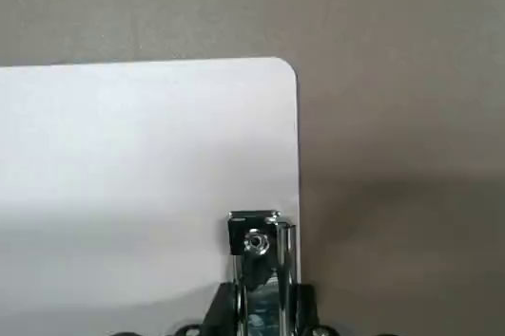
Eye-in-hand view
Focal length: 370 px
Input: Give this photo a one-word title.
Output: Gripper
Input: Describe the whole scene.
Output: A flat white object with a rounded corner fills much of the left side of the view, lying on a plain brownish-grey surface. Part of a dark, shiny gripper comes in at the bottom, near the white object's right edge. Soft shadows fall across the lower part of the scene, and the right side is otherwise bare.
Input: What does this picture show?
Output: A black and metallic gripper reaches in from the bottom edge, over the corner of a flat white object on a brownish-grey surface.
Input: How far am I from the point located at <260, 265>, measured at the fingertips?
Output: About 2.2 cm from the point located at <260, 265>.
